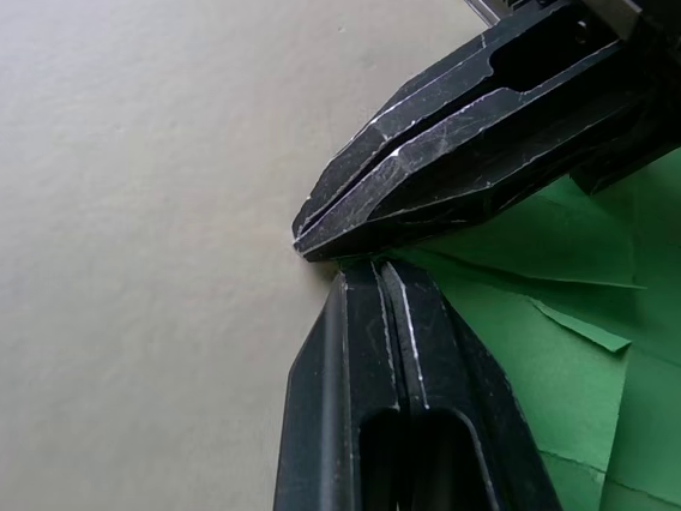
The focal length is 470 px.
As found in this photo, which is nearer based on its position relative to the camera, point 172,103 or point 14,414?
point 14,414

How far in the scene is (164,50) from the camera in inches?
5.41

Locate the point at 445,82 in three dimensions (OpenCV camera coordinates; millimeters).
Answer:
(21, -34, 92)

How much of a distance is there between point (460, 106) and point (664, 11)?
1.39 inches

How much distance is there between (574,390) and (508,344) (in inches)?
0.56

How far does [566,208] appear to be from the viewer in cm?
11.4

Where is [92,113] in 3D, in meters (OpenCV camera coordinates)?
(-0.065, -0.038, 0.123)

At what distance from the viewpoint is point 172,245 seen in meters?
0.105

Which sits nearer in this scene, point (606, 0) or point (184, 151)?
point (606, 0)

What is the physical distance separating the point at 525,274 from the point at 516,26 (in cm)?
5.2

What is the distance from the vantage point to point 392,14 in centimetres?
15.2

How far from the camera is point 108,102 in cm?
12.5

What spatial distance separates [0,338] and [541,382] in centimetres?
10.5

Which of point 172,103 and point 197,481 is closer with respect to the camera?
point 197,481

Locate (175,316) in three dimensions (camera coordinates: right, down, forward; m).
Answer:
(-0.034, 0.012, 0.097)

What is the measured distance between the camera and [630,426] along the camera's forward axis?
0.089 meters

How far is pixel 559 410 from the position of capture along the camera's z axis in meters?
0.088

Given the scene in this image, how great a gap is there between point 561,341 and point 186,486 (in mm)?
76

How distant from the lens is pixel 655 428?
0.292ft

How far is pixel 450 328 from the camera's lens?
70 millimetres

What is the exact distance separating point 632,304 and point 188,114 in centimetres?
11.7
